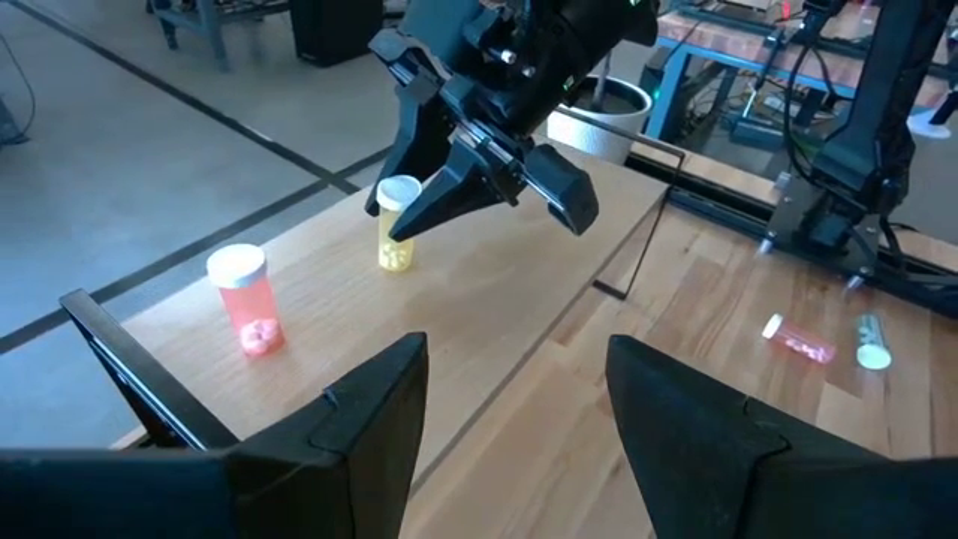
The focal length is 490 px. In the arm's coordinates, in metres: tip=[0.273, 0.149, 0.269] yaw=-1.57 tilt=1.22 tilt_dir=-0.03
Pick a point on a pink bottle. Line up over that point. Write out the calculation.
Pink bottle: pixel (237, 262)
Where the gripper would land: below the image
Gap right in the image ≈ -0.124 m
Gap up in the image ≈ 0.111 m
Image right, in the arm's axes = (cos(yaw), sin(yaw)) = (cos(-1.57), sin(-1.57)) = (0.001, -1.000)
Image up, in the arm's axes = (-sin(yaw), cos(yaw)) = (1.000, 0.001)
Move = gap right * image right + gap up * image up = -0.124 * (0.001, -1.000) + 0.111 * (1.000, 0.001) = (0.111, 0.124) m
Target = tip + move = (0.273, 0.149) + (0.111, 0.124) = (0.384, 0.273) m
Length of the move = sqrt(0.111^2 + 0.124^2) = 0.166 m
Lined up before the move (within 0.02 m)? 0.166 >= 0.02, so no
